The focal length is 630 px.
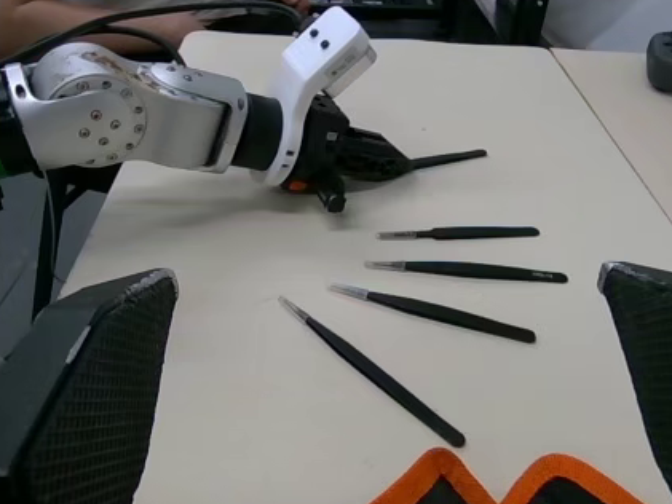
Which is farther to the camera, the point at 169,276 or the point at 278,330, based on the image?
the point at 278,330

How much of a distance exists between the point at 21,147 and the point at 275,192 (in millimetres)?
167

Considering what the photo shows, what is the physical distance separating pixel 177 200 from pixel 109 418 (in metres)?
0.363

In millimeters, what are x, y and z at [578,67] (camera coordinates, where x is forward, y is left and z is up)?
(646, -253, 192)

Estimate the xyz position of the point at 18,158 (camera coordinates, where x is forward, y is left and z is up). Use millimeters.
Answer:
(327, 168, 50)

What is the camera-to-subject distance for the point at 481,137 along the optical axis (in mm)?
513

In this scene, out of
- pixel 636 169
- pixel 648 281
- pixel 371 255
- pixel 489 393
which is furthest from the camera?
pixel 636 169

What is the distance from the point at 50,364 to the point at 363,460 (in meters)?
0.233

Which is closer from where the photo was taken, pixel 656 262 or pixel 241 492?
pixel 241 492

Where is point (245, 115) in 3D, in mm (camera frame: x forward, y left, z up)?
(376, 55, 83)

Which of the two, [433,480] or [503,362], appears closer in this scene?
[433,480]

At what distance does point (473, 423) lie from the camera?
0.298 metres

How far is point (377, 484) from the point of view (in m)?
0.272

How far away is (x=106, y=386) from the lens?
73 mm

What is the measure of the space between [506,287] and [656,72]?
0.375m

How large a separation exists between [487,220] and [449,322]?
0.107 meters

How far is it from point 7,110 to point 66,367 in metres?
0.300

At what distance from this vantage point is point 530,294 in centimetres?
37.1

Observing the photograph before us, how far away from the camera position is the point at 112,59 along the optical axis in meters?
0.338

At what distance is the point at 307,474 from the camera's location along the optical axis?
27.3 centimetres

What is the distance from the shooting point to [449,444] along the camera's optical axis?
28.8 cm

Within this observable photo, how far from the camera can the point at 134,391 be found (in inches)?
3.28

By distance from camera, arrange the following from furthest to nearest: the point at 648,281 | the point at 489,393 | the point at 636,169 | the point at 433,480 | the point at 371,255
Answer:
the point at 636,169 > the point at 371,255 > the point at 489,393 > the point at 433,480 > the point at 648,281
